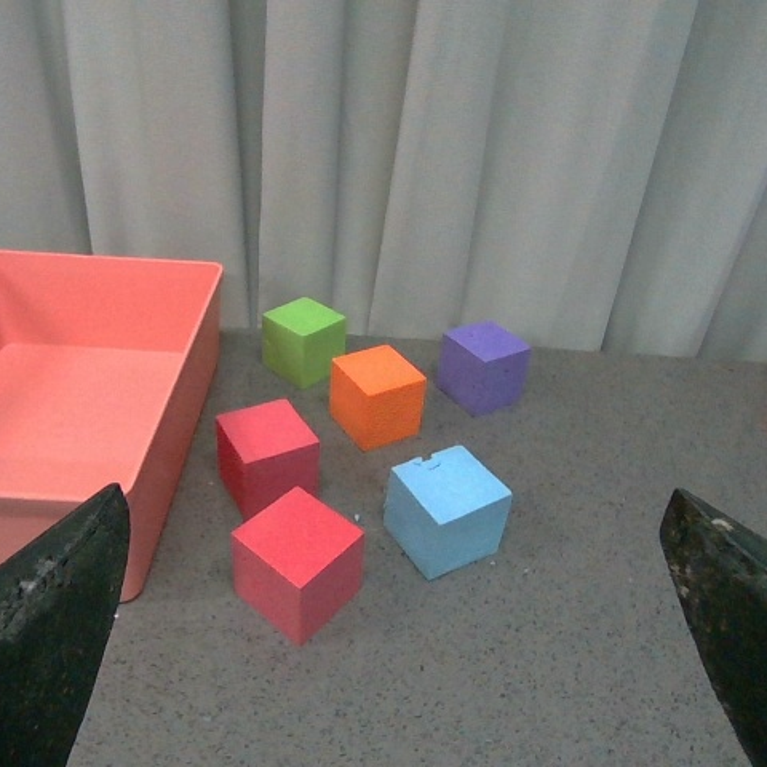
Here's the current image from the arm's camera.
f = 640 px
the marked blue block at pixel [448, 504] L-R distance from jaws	6.8 centimetres to the right
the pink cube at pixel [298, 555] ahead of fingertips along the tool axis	20.1 centimetres
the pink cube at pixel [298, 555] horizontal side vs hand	Left
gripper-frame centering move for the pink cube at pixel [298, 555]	2.8 centimetres to the left, 20.2 centimetres down
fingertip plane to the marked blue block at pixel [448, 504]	25.0 centimetres
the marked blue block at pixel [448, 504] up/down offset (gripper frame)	20.4 centimetres down
